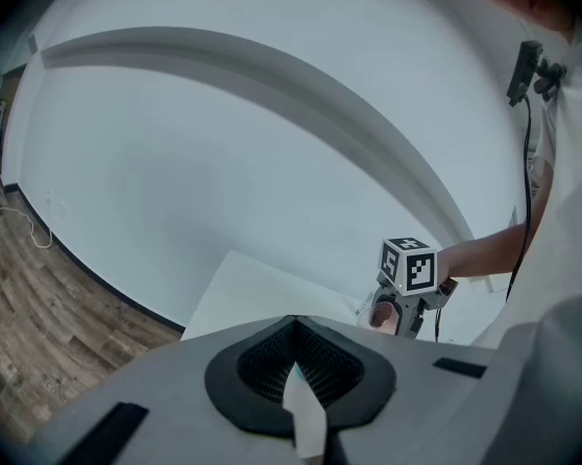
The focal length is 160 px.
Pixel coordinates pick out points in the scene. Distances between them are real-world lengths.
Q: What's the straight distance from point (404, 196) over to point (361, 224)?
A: 28.7 cm
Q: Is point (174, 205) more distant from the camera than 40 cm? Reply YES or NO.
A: YES
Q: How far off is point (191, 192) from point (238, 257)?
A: 34.4 cm
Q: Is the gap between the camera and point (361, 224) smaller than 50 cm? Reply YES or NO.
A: NO
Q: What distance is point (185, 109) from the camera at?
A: 50.3 cm
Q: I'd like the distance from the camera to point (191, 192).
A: 60.0 cm
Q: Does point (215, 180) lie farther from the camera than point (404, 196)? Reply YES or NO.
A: NO
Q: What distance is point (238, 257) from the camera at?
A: 59.7 cm
